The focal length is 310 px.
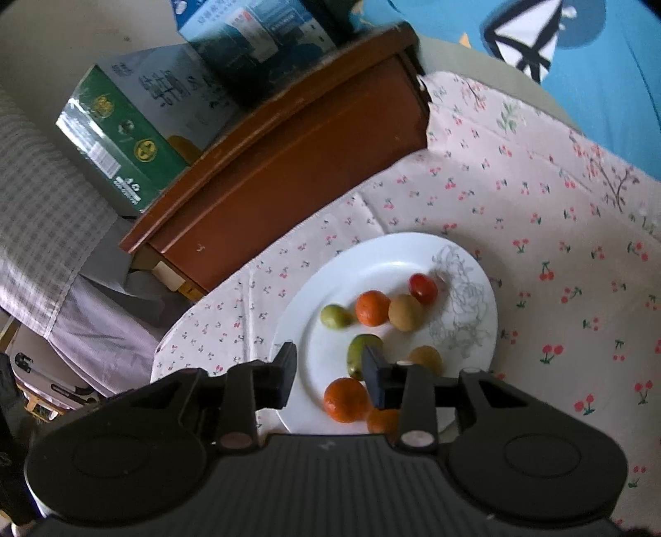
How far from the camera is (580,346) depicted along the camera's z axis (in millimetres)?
143

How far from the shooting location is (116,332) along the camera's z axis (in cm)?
55.6

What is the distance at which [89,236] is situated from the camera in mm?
520

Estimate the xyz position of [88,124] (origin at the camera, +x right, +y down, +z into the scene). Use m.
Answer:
(-0.301, -0.194, 0.264)

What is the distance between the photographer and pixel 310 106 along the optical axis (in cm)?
31.7

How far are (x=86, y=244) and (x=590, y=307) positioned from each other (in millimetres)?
789

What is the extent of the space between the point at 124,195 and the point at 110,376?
482 millimetres

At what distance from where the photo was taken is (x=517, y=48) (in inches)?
5.25

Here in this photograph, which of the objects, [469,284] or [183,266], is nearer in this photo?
[469,284]

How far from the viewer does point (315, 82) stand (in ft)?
0.953

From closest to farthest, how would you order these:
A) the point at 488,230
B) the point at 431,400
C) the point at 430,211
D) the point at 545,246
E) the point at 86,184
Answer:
the point at 431,400 → the point at 545,246 → the point at 488,230 → the point at 430,211 → the point at 86,184

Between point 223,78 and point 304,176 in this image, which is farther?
point 223,78

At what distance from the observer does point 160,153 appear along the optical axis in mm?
313

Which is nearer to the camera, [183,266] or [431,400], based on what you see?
[431,400]

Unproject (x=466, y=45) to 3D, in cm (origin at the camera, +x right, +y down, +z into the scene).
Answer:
(11.9, -19.8, 18.5)

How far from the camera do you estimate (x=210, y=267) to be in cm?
45.1

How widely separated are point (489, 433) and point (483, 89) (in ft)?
0.902

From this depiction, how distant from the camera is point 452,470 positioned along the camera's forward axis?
0.149 ft

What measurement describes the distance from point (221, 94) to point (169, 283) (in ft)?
1.336

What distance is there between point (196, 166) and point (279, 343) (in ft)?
0.753

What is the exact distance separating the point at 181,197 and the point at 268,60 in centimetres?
31.7

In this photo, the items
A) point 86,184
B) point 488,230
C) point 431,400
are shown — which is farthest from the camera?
point 86,184

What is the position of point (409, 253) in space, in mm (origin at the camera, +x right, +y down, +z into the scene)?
(74, -22, 270)
